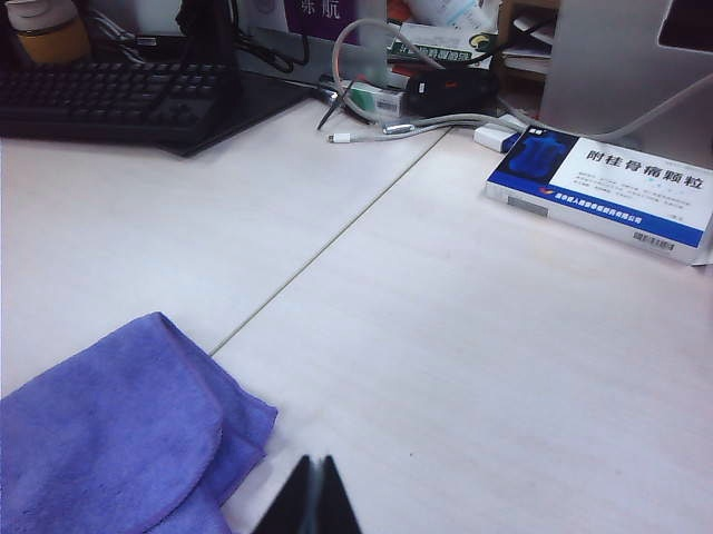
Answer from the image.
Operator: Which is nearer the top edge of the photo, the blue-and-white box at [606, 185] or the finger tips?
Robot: the blue-and-white box at [606, 185]
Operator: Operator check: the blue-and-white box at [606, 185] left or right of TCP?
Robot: right
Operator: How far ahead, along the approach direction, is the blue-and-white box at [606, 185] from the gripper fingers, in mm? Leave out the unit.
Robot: 375
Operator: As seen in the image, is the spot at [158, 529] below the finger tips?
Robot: yes
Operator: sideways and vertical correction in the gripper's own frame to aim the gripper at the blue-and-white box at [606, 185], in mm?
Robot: 223 to the right and 98 down
